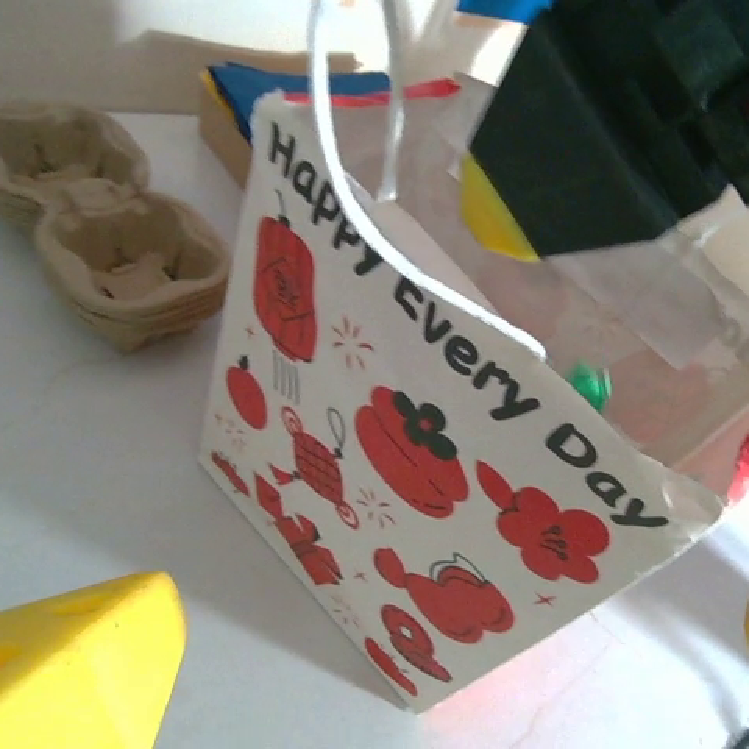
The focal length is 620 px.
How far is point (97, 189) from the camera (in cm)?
41.4
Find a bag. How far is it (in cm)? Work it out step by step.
Position in the image: (398, 437)
Endpoints: (253, 150), (555, 629)
Span in pixels = √((555 − 253)² + (629 − 150)²) = 566 px
Real span ≈ 21.3 cm
Depth = focal length × real span / span in pixels = 620 × 21.3 / 566 = 23.3 cm
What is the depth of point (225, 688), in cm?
32.4
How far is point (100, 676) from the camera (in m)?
0.075
